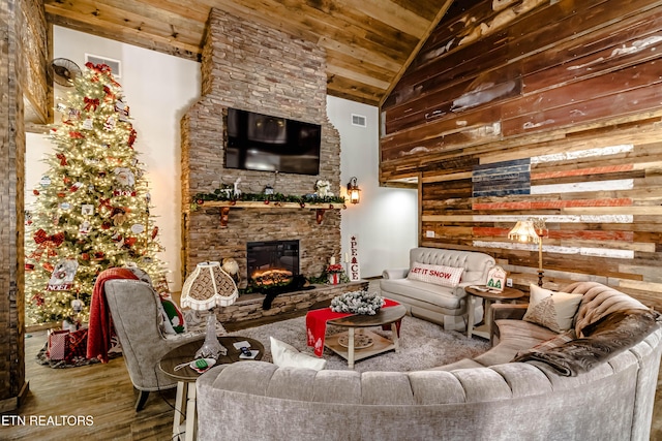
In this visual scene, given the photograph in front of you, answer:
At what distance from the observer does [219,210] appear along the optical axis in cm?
492

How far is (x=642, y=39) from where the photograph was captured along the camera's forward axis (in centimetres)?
345

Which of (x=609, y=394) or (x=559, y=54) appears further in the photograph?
(x=559, y=54)

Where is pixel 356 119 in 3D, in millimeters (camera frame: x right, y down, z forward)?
(557, -2230, 7012)

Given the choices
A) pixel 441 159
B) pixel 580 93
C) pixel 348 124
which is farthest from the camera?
pixel 348 124

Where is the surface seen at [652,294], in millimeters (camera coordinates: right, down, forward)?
(3538, 820, 3512)

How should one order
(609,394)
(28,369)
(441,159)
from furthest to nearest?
(441,159), (28,369), (609,394)

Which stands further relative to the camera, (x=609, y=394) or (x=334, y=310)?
(x=334, y=310)

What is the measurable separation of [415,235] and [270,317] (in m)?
4.63

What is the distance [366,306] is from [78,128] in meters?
3.96

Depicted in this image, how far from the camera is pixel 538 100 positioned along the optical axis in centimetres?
434

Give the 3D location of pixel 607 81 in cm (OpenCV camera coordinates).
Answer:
(323, -163, 372)

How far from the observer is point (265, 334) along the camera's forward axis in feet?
13.2

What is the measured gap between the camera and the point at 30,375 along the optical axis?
116 inches

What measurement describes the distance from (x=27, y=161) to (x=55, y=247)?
1.46 metres

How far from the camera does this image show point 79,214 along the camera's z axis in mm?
3773

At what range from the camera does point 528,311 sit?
3064 millimetres

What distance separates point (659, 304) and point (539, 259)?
1163mm

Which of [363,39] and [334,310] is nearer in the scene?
[334,310]

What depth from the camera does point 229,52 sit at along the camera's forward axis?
16.3ft

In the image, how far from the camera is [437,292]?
423 centimetres

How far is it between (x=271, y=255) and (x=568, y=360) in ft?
15.3

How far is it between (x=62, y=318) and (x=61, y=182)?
165 cm
